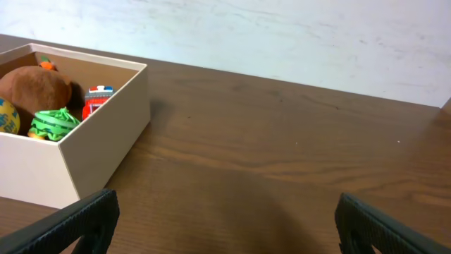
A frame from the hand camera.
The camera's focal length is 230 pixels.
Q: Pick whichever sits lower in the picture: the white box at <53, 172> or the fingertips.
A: the fingertips
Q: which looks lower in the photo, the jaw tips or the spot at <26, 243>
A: the spot at <26, 243>
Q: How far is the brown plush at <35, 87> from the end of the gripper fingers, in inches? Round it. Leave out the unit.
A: 12
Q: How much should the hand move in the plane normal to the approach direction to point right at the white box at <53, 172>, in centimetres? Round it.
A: 16 to the left, then 5 down
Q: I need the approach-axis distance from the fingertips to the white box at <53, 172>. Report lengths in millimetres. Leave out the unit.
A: 98
